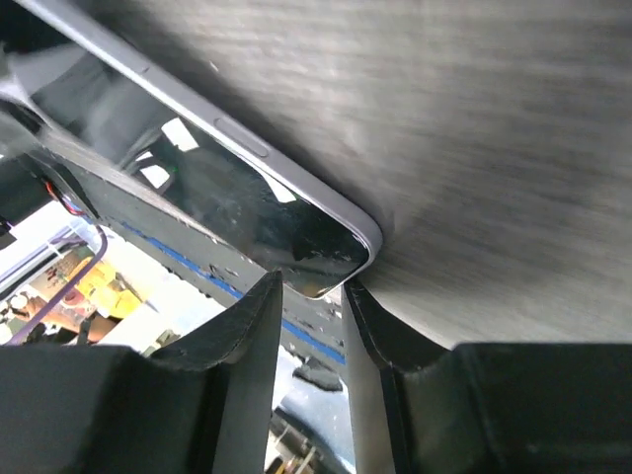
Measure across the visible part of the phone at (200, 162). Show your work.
Physical size ≈ 12.1 cm
Edge pixels: (44, 51), (356, 273)
Size in the image = √((356 − 44)² + (273 − 51)²) = 383 px
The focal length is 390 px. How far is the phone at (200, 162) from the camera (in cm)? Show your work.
Depth = focal length × physical size / size in the image = 390 × 12.1 / 383 = 12.3 cm
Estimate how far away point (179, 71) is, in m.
0.123
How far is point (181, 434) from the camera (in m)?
0.048
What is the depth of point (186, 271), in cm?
32.4
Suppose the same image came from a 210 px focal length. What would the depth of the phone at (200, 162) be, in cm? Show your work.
Depth = focal length × physical size / size in the image = 210 × 12.1 / 383 = 6.6 cm
